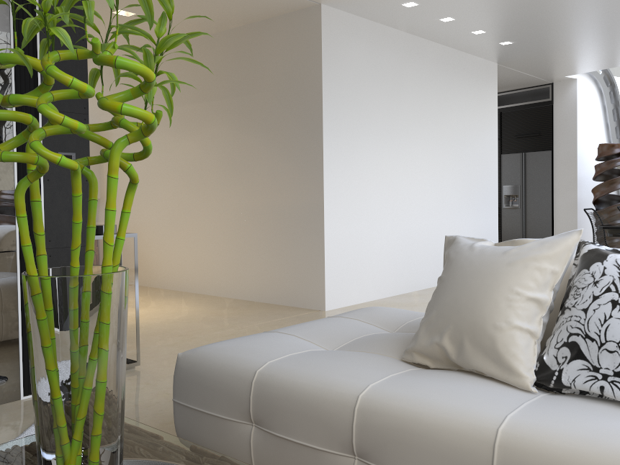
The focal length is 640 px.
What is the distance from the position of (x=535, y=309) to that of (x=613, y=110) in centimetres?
994

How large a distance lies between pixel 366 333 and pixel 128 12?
4.60 metres

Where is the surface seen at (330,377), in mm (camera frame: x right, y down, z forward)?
(70, 487, 2162)

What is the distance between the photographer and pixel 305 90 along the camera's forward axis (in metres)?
6.13

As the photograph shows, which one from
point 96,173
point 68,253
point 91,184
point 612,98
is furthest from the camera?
point 612,98

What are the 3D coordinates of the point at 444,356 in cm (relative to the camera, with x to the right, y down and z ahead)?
(47, 43, 225)

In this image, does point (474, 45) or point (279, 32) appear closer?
point (279, 32)

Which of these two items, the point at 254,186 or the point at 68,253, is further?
the point at 254,186

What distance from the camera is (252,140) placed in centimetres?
663

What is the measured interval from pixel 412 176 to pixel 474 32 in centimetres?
174

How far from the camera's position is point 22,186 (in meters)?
1.16

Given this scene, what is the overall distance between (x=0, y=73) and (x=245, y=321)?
9.92ft

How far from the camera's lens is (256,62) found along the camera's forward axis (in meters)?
6.53

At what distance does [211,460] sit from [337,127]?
191 inches

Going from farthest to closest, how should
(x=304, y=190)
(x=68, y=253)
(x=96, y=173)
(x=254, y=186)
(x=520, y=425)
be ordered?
(x=96, y=173) → (x=254, y=186) → (x=304, y=190) → (x=68, y=253) → (x=520, y=425)

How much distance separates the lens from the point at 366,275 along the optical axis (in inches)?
260

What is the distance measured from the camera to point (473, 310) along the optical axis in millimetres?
2129

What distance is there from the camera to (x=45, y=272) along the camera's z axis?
4.18 feet

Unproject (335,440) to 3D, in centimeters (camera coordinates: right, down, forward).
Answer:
(8, 66, 205)

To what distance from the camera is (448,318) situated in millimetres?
2204

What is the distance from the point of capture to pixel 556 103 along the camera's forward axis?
34.2 feet

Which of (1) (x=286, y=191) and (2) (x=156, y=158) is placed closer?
(1) (x=286, y=191)

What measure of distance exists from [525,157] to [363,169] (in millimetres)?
5479
